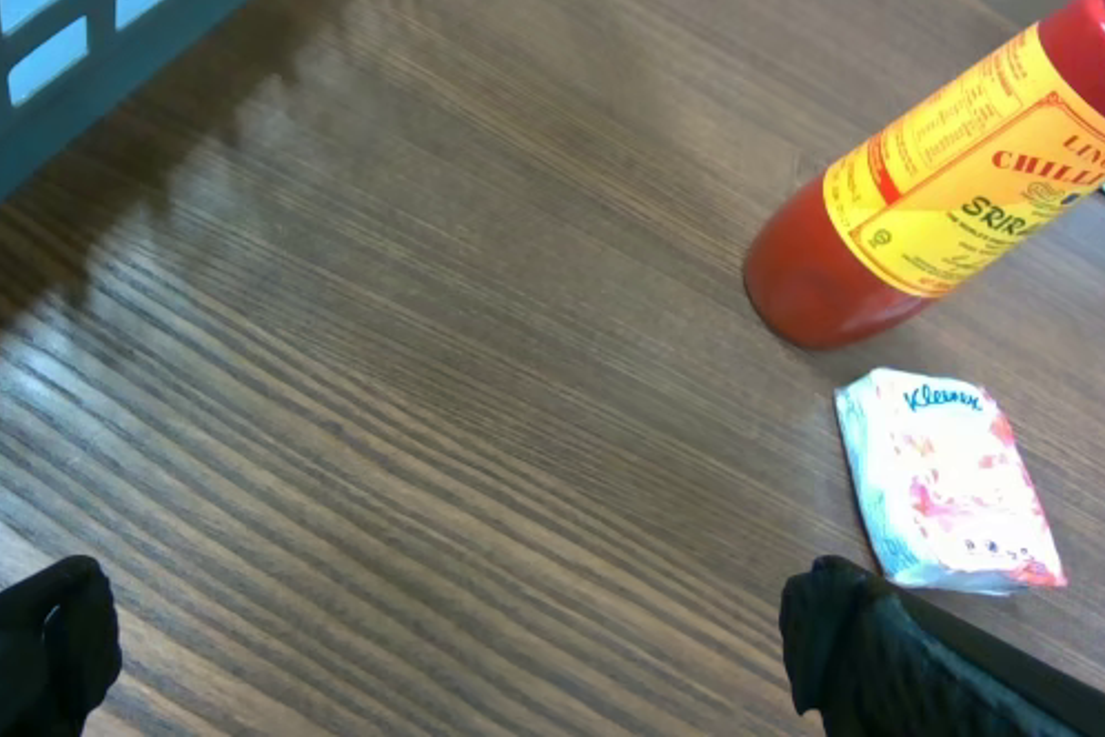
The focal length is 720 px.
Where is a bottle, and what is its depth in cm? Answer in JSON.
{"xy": [1019, 138], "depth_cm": 19.8}
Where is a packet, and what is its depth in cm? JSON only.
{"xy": [950, 505], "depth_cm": 23.6}
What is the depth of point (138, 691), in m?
0.16
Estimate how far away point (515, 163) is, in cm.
28.0
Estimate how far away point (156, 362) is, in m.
0.20
